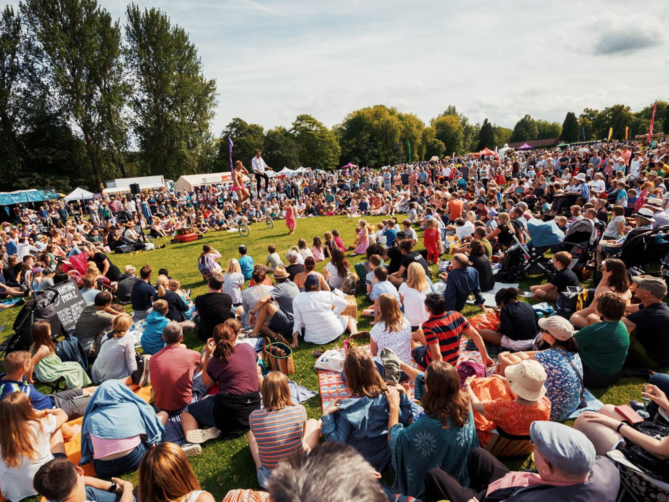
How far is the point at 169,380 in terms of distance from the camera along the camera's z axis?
4678mm

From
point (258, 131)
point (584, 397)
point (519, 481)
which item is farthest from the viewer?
point (258, 131)

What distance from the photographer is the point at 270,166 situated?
6892 centimetres

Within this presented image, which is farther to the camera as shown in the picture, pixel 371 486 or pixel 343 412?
pixel 343 412

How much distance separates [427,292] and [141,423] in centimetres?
413

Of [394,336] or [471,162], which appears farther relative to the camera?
[471,162]

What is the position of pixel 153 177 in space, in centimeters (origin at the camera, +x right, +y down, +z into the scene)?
(-1740, -706, 3838)

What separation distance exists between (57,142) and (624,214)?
153 ft

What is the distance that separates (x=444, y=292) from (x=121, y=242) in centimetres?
1515

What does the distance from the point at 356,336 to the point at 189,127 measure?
39409mm

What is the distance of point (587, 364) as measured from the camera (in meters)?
4.53

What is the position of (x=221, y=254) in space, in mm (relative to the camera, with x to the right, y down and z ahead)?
(-4231, 123, 14961)

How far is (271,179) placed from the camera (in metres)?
31.5

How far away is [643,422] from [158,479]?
3569 mm

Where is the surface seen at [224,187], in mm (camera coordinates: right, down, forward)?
(-8253, -4726, 29936)

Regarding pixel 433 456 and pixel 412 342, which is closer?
pixel 433 456

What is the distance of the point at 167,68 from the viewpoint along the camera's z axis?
1535 inches

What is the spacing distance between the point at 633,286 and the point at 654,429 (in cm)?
379

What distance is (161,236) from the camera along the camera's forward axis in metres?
20.3

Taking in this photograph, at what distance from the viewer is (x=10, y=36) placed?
34097 millimetres

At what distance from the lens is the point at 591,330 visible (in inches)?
172

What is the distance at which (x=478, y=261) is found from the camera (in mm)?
7756

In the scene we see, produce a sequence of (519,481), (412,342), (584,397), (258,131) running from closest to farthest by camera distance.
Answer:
1. (519,481)
2. (584,397)
3. (412,342)
4. (258,131)
